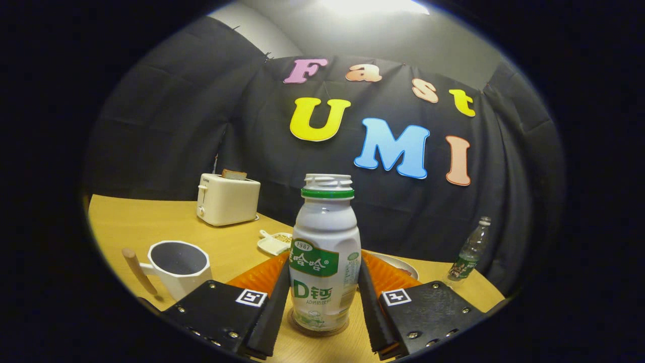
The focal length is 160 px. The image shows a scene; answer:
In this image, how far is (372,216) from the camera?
0.652m

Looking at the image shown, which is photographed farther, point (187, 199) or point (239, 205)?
point (187, 199)

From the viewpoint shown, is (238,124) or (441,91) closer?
(441,91)

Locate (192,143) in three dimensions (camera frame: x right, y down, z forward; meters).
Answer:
(-0.748, -0.289, 0.687)

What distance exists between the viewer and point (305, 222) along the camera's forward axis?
0.106 metres

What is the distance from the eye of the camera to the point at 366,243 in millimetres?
649

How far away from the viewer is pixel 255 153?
0.804 meters

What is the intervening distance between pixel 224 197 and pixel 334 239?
0.425 m

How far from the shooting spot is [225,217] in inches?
16.61

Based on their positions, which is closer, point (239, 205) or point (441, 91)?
point (239, 205)

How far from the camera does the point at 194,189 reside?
76.7cm

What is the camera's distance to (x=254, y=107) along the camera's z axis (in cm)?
84.2

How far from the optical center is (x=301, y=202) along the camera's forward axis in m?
0.724

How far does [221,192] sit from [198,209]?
0.353 ft

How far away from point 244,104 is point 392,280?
3.918ft

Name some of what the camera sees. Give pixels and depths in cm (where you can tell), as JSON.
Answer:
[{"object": "white cup", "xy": [179, 267]}, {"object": "clear water bottle", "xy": [471, 249]}, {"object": "white juice bottle", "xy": [325, 252], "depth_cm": 9.9}, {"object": "round brown coaster", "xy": [296, 325]}, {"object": "wooden table", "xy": [126, 222]}, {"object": "small white dish", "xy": [274, 243], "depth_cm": 38.4}]

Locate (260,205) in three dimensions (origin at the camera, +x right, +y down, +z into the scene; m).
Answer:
(-0.318, 0.101, 0.775)

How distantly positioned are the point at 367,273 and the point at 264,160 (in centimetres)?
79.4
